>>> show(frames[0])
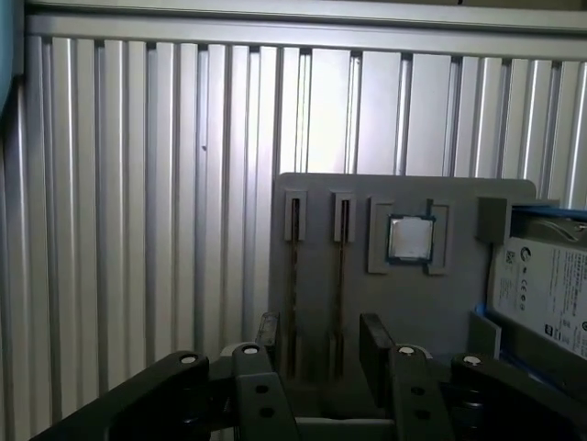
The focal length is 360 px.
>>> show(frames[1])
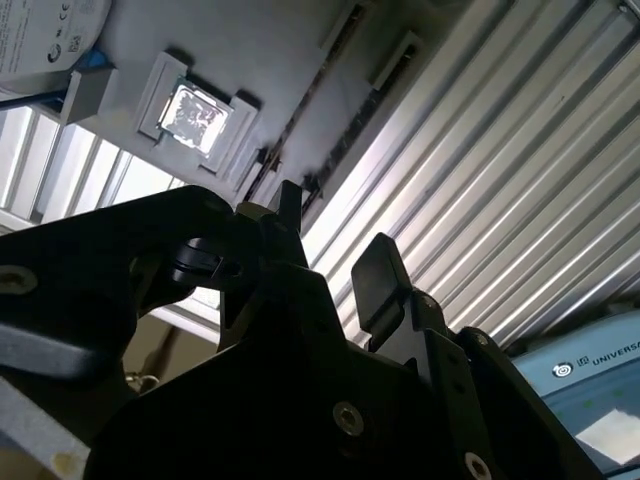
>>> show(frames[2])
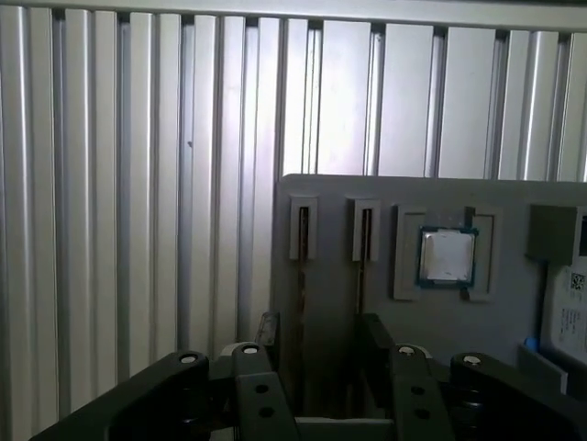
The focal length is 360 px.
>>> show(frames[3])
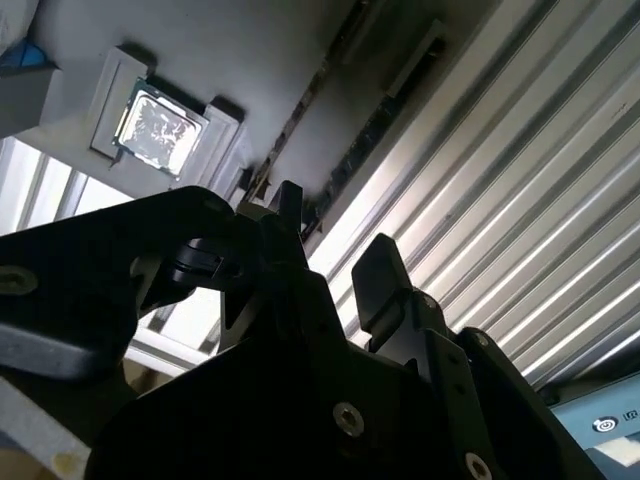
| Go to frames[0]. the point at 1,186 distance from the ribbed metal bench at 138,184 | 11.1 centimetres |
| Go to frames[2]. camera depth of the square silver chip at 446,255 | 21.7 centimetres |
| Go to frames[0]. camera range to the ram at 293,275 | 28.5 centimetres |
